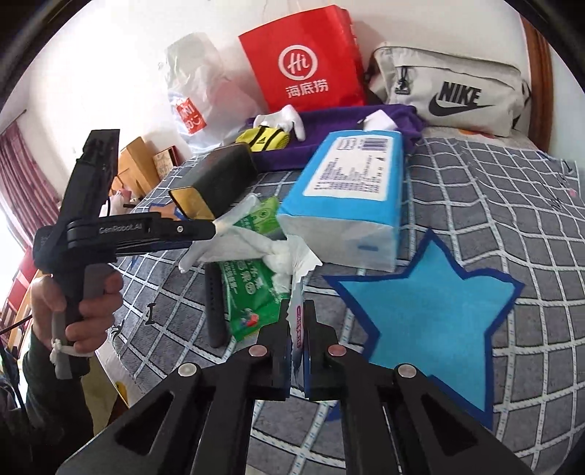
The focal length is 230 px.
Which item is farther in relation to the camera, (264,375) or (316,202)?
(316,202)

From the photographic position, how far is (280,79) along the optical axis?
0.395m

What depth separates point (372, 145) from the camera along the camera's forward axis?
19.9 centimetres

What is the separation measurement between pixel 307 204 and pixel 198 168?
0.213m

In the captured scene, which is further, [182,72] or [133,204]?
[133,204]

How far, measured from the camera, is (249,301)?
0.583ft

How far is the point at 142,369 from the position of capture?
0.160 meters

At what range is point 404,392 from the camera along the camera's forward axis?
0.175 feet

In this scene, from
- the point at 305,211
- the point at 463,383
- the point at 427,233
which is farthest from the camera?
the point at 427,233

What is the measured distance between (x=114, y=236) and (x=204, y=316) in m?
0.110

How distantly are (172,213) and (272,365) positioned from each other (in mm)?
372

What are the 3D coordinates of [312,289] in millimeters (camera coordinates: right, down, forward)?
(12, 32, 177)

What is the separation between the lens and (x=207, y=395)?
0.063 meters

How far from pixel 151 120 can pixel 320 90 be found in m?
0.793

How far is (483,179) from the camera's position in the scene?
20.1cm

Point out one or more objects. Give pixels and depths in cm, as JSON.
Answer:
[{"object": "little wipes pack", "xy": [297, 321], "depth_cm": 10.7}, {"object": "green packet", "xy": [249, 288], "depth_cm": 18.3}, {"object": "blue tissue pack", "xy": [347, 190], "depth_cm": 16.0}]

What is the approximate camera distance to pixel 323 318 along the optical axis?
6.23 inches

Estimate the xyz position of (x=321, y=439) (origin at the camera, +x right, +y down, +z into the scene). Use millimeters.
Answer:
(15, 115, 100)
